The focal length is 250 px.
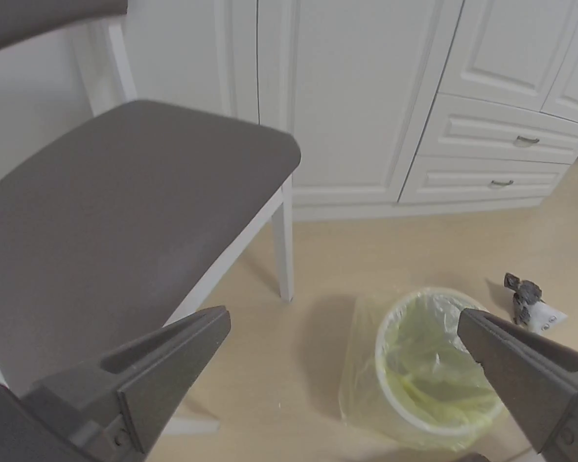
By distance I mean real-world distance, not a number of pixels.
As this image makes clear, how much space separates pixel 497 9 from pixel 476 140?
355 millimetres

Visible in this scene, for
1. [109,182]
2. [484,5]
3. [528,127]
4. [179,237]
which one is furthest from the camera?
[528,127]

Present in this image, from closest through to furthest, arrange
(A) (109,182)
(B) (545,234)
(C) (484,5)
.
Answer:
(A) (109,182) → (C) (484,5) → (B) (545,234)

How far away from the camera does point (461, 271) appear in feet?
2.15

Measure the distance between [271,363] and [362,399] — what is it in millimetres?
243

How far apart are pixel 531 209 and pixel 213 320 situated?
131.1 centimetres

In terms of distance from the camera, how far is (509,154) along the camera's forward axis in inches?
22.58

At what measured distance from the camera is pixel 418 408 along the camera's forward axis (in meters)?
0.28

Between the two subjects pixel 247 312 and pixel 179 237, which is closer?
pixel 179 237

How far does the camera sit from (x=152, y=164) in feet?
0.89

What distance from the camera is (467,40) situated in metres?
0.35

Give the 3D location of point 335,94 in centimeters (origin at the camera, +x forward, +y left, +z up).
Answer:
(47.3, -8.8, 28.4)

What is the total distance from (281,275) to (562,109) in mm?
965

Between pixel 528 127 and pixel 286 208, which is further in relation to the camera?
pixel 528 127

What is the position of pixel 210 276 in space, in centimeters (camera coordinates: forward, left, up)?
(26.2, 8.0, -4.7)

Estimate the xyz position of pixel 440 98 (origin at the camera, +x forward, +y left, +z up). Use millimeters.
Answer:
(460, -341, 303)

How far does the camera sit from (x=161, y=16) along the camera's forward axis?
344 mm

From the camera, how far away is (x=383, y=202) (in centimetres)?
73.5

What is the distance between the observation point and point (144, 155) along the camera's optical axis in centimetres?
28.3

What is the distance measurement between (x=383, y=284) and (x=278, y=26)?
652mm

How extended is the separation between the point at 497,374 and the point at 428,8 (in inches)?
22.29

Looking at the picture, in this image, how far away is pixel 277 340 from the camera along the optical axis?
57.5 centimetres
